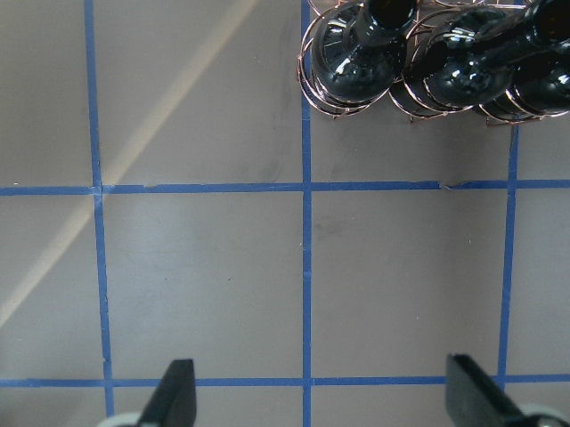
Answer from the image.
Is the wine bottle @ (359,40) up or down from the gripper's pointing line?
up
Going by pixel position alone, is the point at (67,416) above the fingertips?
no
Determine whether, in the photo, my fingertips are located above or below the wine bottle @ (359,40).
below
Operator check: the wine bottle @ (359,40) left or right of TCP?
right
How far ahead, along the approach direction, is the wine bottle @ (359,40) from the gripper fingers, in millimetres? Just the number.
125
